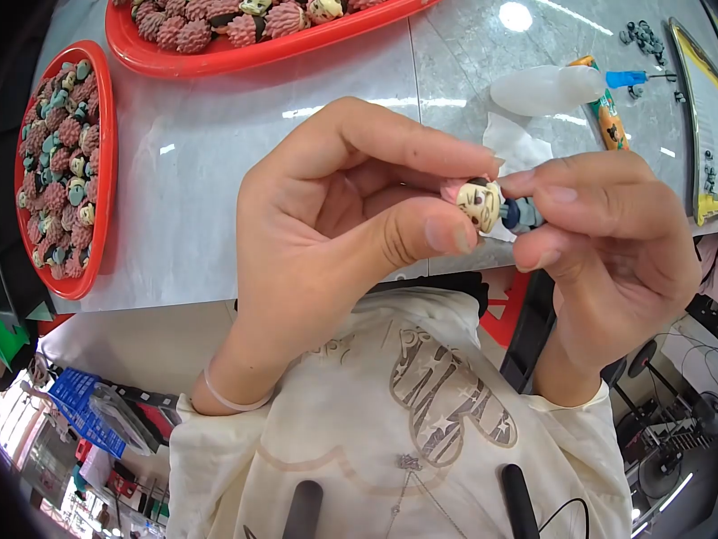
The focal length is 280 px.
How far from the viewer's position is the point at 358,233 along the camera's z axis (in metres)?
0.086

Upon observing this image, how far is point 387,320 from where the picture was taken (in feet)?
0.816

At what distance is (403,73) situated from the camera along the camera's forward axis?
10.9cm

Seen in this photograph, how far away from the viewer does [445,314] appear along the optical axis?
0.976 feet

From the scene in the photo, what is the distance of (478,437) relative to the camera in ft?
0.501

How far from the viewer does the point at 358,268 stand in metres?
0.081

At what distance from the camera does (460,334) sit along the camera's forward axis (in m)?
0.282

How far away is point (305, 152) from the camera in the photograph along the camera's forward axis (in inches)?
2.79
